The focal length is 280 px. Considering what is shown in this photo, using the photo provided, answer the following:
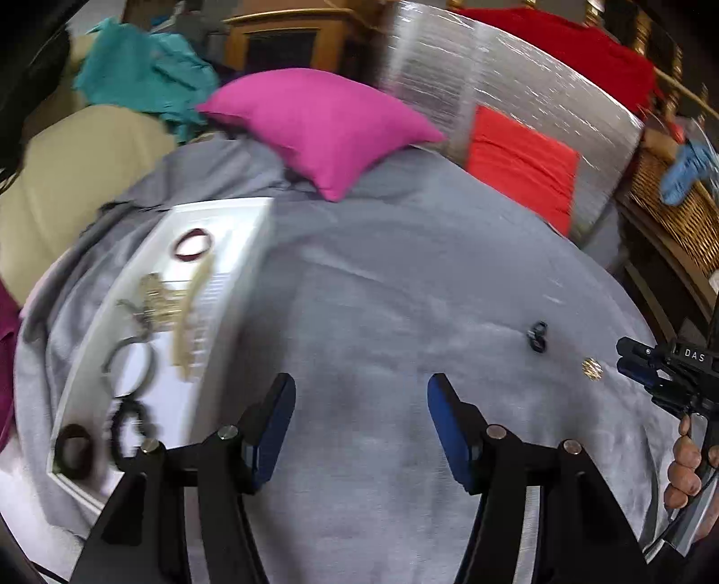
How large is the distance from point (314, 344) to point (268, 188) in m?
0.337

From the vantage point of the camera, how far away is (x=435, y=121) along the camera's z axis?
782 millimetres

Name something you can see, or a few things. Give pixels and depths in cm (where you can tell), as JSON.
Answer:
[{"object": "grey blanket", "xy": [382, 278], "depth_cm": 32.0}, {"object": "white tray", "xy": [233, 224], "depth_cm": 30.8}, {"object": "red bangle", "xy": [193, 244]}]

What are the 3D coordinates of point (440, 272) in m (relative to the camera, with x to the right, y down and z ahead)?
(0.109, -0.048, 0.357)

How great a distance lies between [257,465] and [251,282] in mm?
215

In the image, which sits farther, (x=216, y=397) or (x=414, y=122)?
(x=414, y=122)

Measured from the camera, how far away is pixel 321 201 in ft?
1.300

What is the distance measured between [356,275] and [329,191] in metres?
0.160

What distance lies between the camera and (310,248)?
0.326 meters

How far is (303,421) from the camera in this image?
0.191m

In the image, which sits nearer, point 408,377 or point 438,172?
point 408,377

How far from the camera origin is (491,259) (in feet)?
1.376

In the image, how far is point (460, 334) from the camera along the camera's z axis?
0.292 m

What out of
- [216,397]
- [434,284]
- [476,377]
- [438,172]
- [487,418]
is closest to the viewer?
[216,397]

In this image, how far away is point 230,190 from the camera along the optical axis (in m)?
0.412

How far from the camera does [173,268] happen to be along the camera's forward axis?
255mm

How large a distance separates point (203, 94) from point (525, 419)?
0.788 metres

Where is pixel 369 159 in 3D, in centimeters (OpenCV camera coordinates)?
(1.7, -24.6, 40.9)
